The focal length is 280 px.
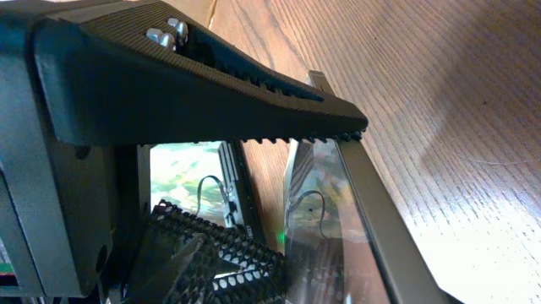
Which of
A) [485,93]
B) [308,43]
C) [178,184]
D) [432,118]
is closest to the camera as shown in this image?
[485,93]

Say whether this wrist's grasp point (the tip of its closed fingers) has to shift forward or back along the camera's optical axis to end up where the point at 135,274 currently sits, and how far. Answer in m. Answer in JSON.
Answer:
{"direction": "forward", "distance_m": 0.021}

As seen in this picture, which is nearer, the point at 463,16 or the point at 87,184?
the point at 87,184

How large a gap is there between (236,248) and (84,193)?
0.269 ft

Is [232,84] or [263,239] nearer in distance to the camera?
[232,84]

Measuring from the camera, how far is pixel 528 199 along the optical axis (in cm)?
14.3

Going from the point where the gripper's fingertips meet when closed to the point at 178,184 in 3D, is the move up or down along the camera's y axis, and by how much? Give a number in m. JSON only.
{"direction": "down", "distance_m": 0.131}

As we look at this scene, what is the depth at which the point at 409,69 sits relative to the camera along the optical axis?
20.6cm

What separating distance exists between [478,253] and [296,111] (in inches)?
6.71

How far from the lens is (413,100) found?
0.203m

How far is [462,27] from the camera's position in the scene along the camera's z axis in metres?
0.175

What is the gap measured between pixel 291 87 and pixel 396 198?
169 mm

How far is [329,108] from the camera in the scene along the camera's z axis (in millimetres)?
73

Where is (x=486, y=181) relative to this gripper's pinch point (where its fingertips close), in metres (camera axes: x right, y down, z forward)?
(0.129, -0.016, 0.065)

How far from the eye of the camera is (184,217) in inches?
5.42

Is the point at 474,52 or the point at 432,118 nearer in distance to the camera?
the point at 474,52

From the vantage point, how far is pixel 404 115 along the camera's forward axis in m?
0.209

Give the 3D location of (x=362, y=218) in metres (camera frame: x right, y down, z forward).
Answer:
(0.024, 0.018, 0.071)

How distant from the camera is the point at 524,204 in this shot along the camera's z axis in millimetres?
145

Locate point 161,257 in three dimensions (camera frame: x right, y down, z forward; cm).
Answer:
(-4.8, 4.8, 12.4)

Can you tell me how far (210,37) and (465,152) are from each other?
6.71 inches

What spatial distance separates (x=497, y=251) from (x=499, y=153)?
56 millimetres

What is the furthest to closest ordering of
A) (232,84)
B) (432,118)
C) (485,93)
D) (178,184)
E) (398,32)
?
(178,184), (398,32), (432,118), (485,93), (232,84)

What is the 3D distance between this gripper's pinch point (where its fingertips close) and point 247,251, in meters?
0.040

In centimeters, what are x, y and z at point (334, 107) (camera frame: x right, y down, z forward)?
(1.8, -1.2, 7.5)

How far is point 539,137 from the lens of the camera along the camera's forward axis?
0.461 ft

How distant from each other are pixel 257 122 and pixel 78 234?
4.8 centimetres
